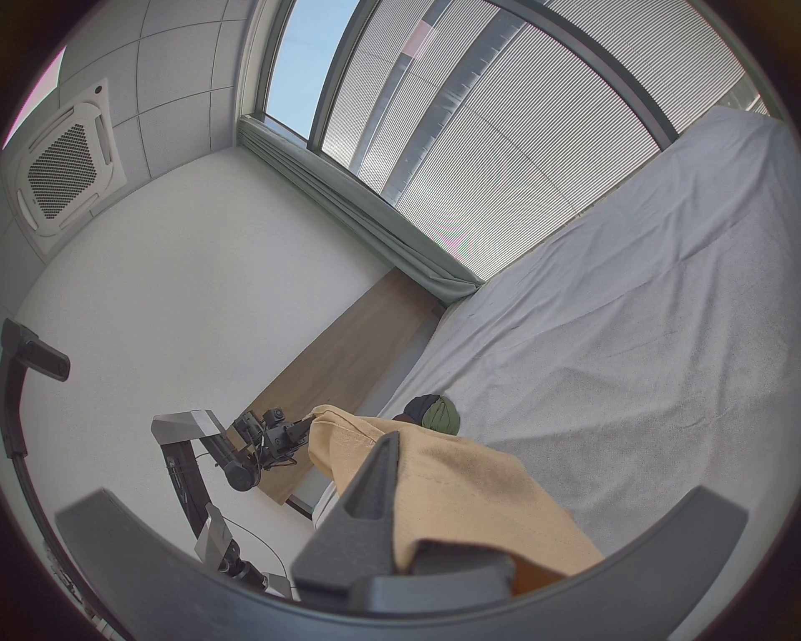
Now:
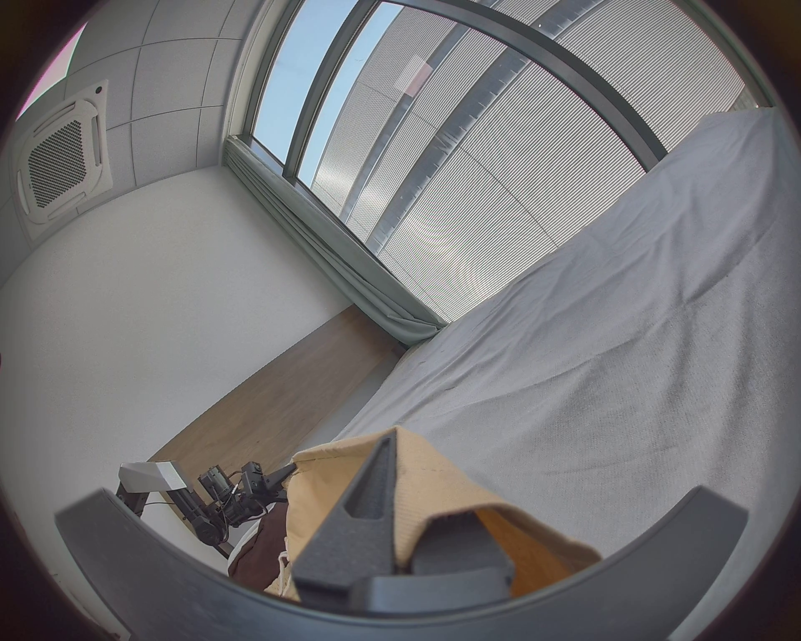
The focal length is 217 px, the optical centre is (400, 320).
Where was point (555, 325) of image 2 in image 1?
[595, 275]
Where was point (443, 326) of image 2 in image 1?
[481, 283]
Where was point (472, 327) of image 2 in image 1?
[517, 281]
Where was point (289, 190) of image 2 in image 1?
[319, 162]
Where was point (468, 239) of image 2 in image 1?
[503, 204]
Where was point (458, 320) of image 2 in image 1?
[495, 277]
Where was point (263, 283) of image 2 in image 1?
[306, 255]
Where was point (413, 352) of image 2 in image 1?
[455, 310]
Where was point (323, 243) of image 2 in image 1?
[360, 212]
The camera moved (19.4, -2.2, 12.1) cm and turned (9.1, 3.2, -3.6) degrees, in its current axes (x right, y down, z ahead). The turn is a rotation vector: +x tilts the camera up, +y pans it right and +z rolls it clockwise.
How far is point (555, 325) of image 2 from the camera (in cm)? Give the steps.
Same point in image 1: (595, 275)
Lens distortion: too large to triangulate
Estimated depth ≈ 35.2 cm
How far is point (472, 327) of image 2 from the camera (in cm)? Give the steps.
Same point in image 1: (517, 281)
Lens distortion: too large to triangulate
Estimated depth ≈ 78.1 cm
